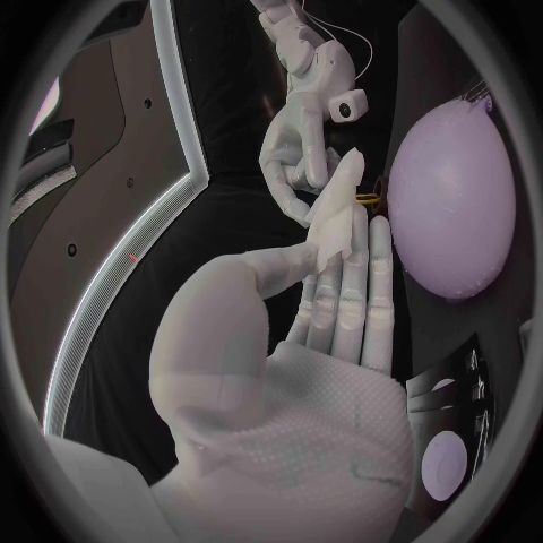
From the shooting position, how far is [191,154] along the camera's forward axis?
1207mm

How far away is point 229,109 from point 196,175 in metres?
0.631

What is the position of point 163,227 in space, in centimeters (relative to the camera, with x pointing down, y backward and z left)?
(-31.9, -114.1, 98.4)

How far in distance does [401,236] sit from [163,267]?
1194mm

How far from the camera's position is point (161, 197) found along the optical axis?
1.049 meters

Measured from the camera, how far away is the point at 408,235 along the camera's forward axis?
10.9 centimetres

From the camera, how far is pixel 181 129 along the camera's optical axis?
1.013m

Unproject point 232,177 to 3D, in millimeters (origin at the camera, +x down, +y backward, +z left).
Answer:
(-784, -1423, 421)

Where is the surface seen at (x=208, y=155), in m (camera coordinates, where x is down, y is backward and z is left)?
(-0.996, -1.365, 0.689)

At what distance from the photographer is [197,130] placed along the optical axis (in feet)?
3.795

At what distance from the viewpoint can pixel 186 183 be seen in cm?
125.3

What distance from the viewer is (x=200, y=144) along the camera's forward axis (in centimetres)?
125.0

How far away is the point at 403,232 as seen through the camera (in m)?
0.116

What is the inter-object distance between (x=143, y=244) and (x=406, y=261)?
1.499 m

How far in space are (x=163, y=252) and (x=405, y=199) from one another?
131.8 centimetres

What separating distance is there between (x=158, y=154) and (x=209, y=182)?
654 mm

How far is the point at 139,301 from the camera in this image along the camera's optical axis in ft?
2.555
